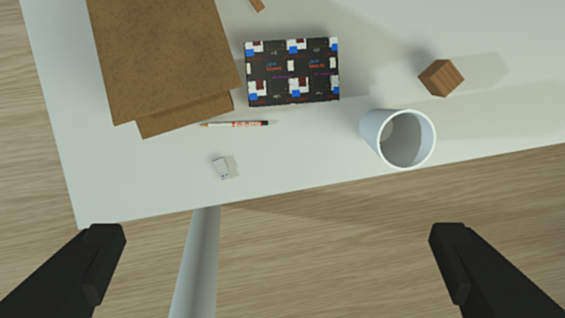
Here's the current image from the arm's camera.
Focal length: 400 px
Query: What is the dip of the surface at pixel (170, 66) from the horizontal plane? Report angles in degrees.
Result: 28 deg
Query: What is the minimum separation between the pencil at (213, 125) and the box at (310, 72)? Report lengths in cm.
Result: 2.0 cm
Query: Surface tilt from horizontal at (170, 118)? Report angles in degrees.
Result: 0 deg
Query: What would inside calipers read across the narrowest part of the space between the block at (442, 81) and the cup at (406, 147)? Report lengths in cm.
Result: 5.8 cm
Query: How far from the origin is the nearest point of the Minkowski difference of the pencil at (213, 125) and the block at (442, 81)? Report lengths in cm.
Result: 21.6 cm
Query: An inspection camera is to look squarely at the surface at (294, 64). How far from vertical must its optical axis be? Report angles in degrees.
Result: 0 deg
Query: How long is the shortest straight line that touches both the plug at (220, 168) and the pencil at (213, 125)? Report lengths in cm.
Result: 4.0 cm
